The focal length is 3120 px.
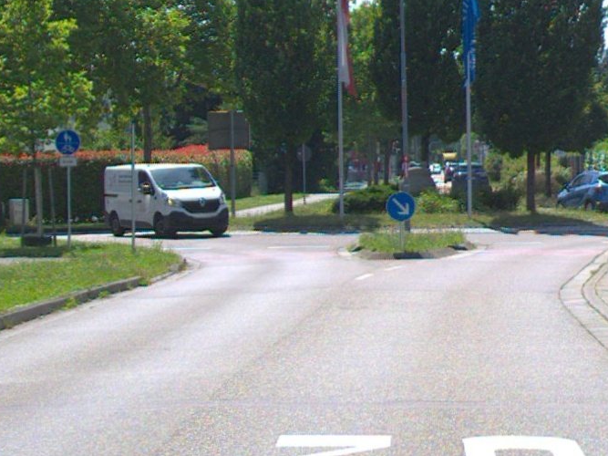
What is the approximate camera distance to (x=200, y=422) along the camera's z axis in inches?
719

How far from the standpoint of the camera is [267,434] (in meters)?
17.6

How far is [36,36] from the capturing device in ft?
254

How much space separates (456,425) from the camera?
1823cm

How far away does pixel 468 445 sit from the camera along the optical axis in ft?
55.1
